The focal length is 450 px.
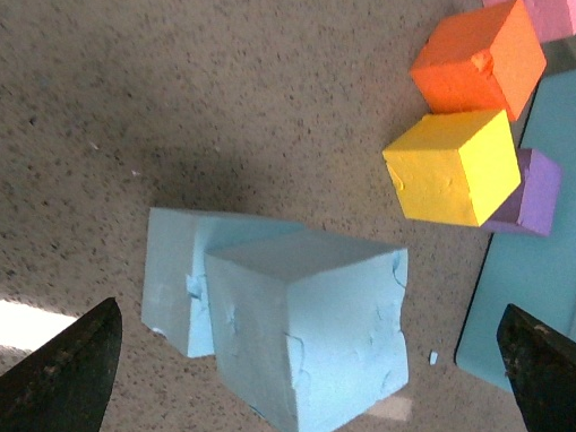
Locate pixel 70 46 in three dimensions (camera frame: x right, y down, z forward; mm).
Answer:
(-100, -78, 205)

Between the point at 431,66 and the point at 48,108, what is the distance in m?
0.26

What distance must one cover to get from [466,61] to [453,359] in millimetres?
260

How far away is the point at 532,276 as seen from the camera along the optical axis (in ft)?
1.26

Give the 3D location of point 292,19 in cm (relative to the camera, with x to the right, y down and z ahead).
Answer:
(0.3, -12.0, 28.1)

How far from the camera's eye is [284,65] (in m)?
0.28

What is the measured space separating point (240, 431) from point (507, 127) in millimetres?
270

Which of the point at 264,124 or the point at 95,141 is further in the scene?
the point at 264,124

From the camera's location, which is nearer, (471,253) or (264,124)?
(264,124)

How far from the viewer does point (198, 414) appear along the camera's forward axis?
26.0 centimetres

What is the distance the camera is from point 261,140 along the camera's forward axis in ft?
0.89

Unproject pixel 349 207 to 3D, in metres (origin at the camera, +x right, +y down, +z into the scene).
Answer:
(0.042, -0.006, 0.319)

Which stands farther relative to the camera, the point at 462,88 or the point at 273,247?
the point at 462,88

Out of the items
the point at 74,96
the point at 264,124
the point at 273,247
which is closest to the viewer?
the point at 273,247

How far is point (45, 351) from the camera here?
0.251 feet

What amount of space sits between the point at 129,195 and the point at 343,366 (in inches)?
5.39

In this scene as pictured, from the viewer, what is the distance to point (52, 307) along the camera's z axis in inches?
8.17

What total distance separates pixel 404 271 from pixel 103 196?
0.14 metres

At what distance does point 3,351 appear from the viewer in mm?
196

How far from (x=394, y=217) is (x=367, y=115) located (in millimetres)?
80

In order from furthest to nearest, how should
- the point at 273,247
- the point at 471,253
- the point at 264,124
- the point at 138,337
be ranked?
1. the point at 471,253
2. the point at 264,124
3. the point at 138,337
4. the point at 273,247

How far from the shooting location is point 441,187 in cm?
31.3

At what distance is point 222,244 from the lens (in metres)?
0.19
